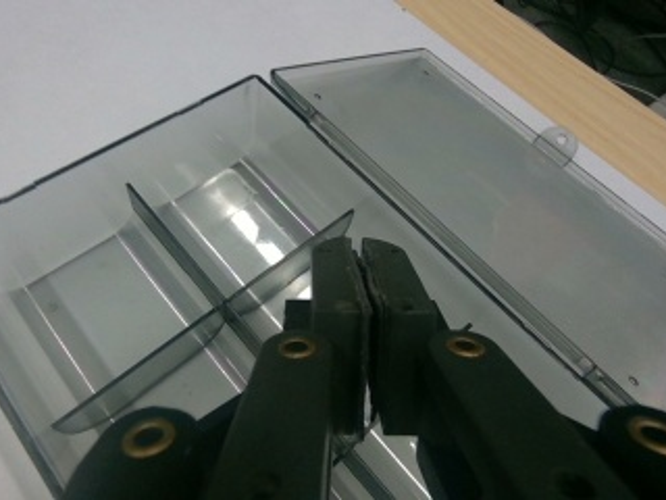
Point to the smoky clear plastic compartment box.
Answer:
[82,282]

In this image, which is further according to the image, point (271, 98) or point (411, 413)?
point (271, 98)

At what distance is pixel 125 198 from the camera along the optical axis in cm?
16.9

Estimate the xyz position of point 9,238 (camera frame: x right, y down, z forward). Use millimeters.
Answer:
(-105, -4, 142)

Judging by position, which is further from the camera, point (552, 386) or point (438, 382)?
point (552, 386)

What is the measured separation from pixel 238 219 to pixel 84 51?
128 mm

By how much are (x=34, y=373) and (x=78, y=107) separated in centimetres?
12.4

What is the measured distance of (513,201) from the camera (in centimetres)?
22.0

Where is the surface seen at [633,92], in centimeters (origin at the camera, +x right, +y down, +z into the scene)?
(82.2, -43.0, 126.1)

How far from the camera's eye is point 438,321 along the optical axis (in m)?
0.078

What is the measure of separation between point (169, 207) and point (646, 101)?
146.4cm

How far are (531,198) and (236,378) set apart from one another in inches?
6.35

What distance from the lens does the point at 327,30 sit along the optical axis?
0.261m

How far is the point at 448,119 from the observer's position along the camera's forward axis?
0.240 meters

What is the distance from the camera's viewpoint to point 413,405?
78 millimetres

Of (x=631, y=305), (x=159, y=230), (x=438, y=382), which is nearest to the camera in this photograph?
(x=438, y=382)

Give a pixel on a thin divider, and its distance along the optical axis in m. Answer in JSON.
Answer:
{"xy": [175, 246], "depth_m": 0.161}

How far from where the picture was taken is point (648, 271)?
0.696ft

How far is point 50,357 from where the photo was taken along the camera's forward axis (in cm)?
15.3
